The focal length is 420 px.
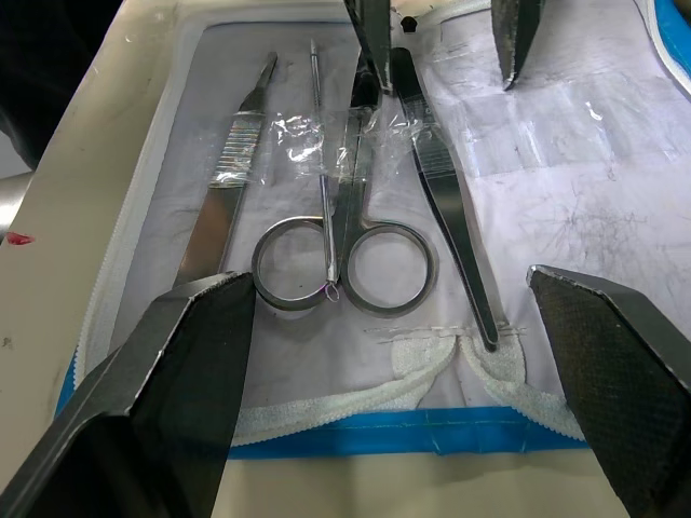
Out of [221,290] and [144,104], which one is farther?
[144,104]

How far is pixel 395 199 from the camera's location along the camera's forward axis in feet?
0.388

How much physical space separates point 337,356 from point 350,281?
19 mm

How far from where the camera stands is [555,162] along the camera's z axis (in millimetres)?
119

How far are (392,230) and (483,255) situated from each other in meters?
0.024

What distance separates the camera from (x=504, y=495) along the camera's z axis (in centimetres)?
8.3

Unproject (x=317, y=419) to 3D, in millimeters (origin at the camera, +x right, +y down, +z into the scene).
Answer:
(-6, 35, 89)

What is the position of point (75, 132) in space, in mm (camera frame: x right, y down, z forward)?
(-100, -46, 154)

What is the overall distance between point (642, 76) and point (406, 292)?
0.105 metres

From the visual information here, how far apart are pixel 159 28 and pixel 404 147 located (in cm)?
13.6

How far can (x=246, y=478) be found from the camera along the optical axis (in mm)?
87

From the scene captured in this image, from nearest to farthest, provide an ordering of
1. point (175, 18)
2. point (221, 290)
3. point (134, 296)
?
point (221, 290), point (134, 296), point (175, 18)

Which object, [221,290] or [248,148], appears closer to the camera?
[221,290]

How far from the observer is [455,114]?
13.1cm

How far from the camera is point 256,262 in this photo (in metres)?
0.106

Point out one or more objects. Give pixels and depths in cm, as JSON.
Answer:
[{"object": "flat ribbed handle", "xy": [232, 163], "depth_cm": 12.7}]

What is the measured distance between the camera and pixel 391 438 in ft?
0.286

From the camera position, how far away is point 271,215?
11.9 centimetres
